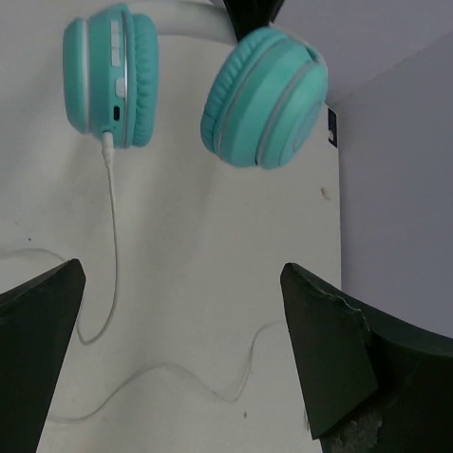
**The headphones at pixel (269, 89) is on the left or the right of the end effector?
A. right
B. left**
A

**How far does the camera sit from the headphones at pixel (269, 89)?
A. 12.4 inches
B. 7.9 inches**
B

